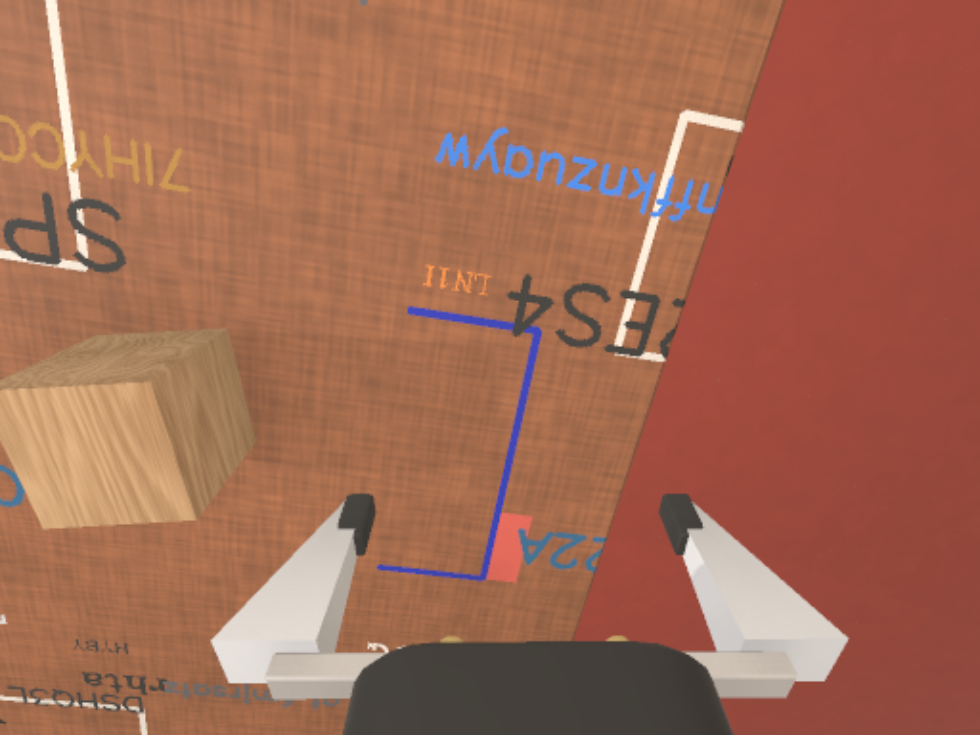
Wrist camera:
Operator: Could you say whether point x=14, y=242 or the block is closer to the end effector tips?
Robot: block
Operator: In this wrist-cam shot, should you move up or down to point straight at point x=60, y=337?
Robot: up
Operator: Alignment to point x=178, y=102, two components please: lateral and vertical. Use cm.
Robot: left: 11.7, up: 11.0
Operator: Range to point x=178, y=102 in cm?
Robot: 17.7
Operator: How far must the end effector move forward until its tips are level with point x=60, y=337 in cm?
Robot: 7.1
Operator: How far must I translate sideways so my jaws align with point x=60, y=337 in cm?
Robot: left: 18.5
